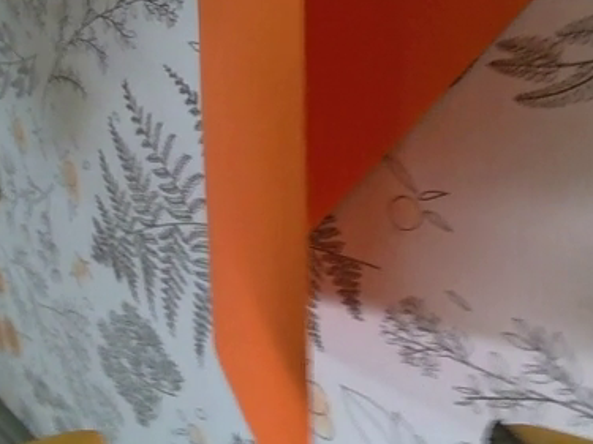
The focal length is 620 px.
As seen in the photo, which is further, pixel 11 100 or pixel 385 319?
pixel 11 100

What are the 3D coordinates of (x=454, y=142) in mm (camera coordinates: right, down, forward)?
(31, -15, 120)

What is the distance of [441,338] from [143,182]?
0.416ft

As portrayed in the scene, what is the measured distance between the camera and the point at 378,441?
0.16m

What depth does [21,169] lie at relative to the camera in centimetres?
31.3

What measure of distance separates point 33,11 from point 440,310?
215 millimetres

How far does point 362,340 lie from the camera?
15.3 cm

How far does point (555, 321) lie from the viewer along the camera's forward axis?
0.11 metres

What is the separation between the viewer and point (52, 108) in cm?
26.5

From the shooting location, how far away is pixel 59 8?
239 millimetres

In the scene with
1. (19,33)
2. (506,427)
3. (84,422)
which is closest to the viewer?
(506,427)

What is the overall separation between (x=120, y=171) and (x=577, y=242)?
6.66 inches

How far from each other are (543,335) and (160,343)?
0.16 m

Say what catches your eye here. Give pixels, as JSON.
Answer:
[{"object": "sheet", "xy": [260, 125]}]

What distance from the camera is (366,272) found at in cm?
14.7

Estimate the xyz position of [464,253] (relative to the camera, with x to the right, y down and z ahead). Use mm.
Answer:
(34, 6, 125)

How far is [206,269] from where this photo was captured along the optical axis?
0.658 ft

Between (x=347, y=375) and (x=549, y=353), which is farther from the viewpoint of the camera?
(x=347, y=375)
